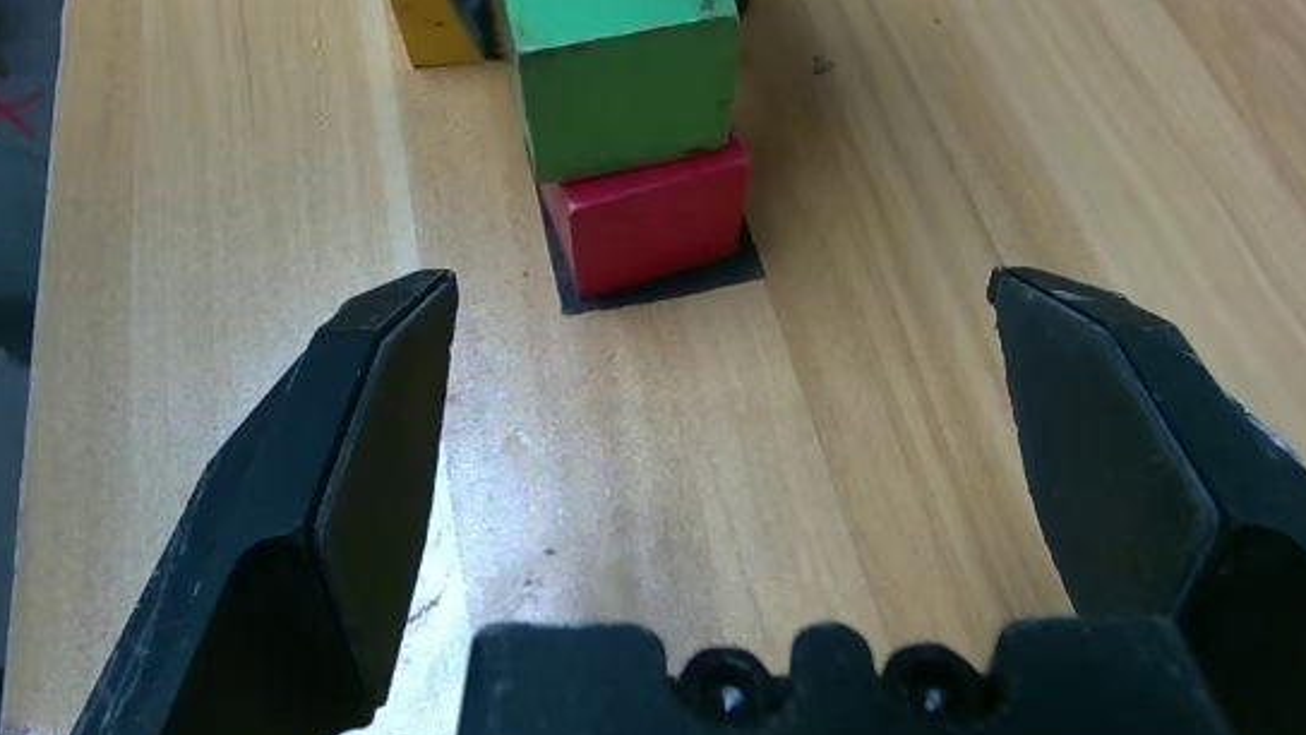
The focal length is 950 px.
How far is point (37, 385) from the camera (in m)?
0.210
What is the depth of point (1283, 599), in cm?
7.4
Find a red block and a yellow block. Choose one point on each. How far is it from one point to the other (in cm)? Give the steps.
Red block: pixel (634, 229), depth ~ 20.1 cm
Yellow block: pixel (438, 39), depth ~ 24.8 cm
Offset across the image ~ 7.2 cm
Depth offset = 24.8 - 20.1 = 4.7 cm
Distance = sqrt(offset across the image**2 + depth offset**2) = sqrt(7.2**2 + 4.7**2) = 8.6 cm
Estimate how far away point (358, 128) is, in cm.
24.5
